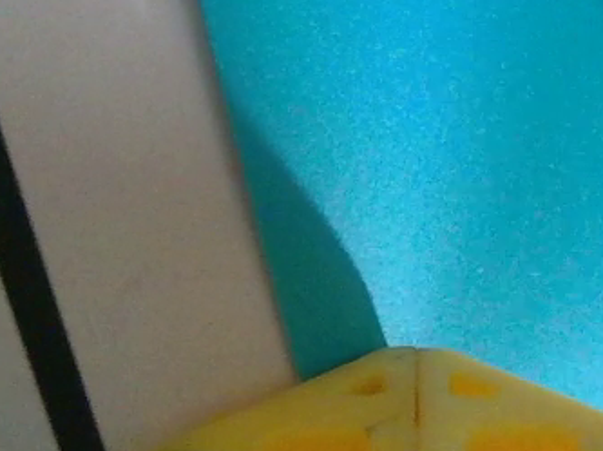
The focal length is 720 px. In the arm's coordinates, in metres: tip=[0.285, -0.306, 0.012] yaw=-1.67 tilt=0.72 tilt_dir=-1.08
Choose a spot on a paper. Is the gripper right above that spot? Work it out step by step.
Paper: at (513, 47)
Spot straight below the gripper: (403, 380)
Gap right in the picture ≈ 0.019 m
Gap up in the picture ≈ 0.044 m
Picture right, in the arm's axes = (cos(yaw), sin(yaw)) = (cos(-1.67), sin(-1.67)) = (-0.099, -0.995)
Picture up, in the arm's axes = (-sin(yaw), cos(yaw)) = (0.995, -0.099)
Move = gap right * picture right + gap up * picture up = 0.019 * (-0.099, -0.995) + 0.044 * (0.995, -0.099) = (0.042, -0.023) m
New position = tip + move = (0.285, -0.306) + (0.042, -0.023) = (0.327, -0.329) m
Distance to move = sqrt(0.042^2 + (-0.023)^2) = 0.048 m
Lined up (within 0.02 m)? 0.048 >= 0.02, so no
